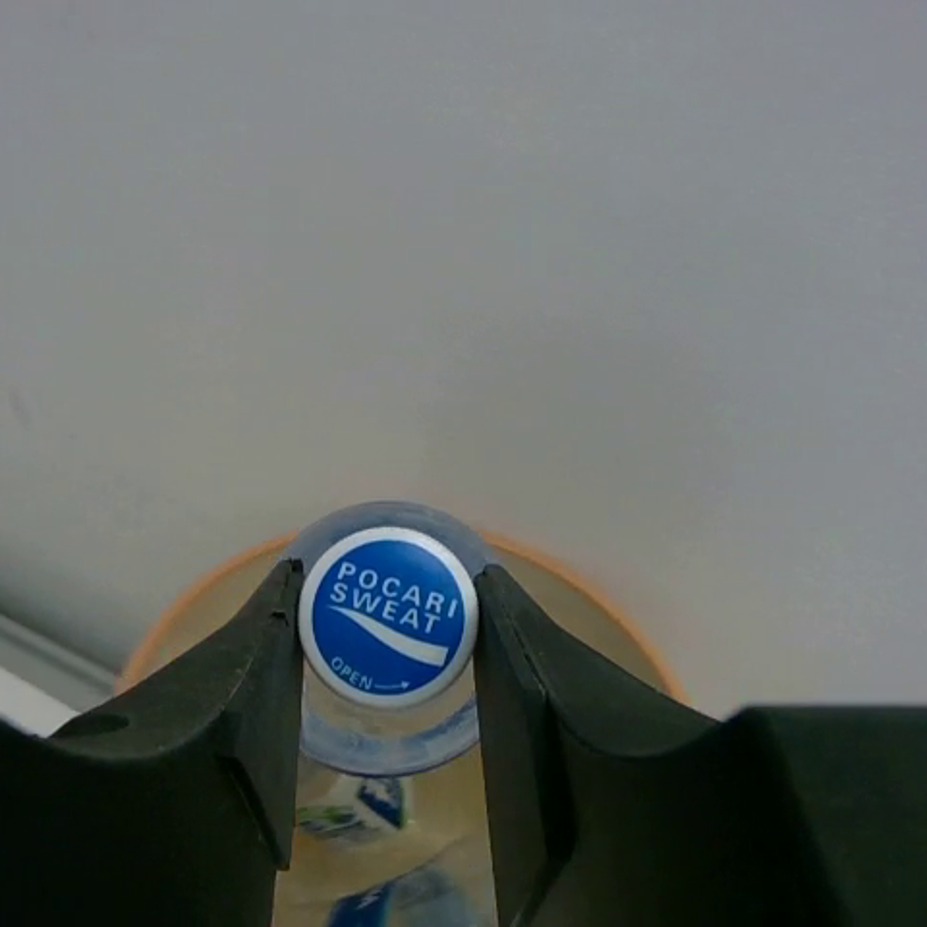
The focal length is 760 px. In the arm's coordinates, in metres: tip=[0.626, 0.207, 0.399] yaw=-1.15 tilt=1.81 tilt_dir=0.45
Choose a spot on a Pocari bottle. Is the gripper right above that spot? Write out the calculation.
Pocari bottle: at (389, 599)
Going straight down, the gripper lands at: (391, 583)
Gap right in the image ≈ -0.001 m
Gap up in the image ≈ -0.017 m
Image right, in the arm's axes = (cos(yaw), sin(yaw)) = (cos(-1.15), sin(-1.15)) = (0.408, -0.913)
Image up, in the arm's axes = (-sin(yaw), cos(yaw)) = (0.913, 0.408)
Move = gap right × image right + gap up × image up = -0.001 × (0.408, -0.913) + (-0.017) × (0.913, 0.408) = (-0.016, -0.006) m
Target = tip + move = (0.626, 0.207) + (-0.016, -0.006) = (0.610, 0.201) m
Length of the move = √((-0.016)² + (-0.006)²) = 0.017 m
Lined up (within 0.02 m)? 0.017 < 0.02, so yes
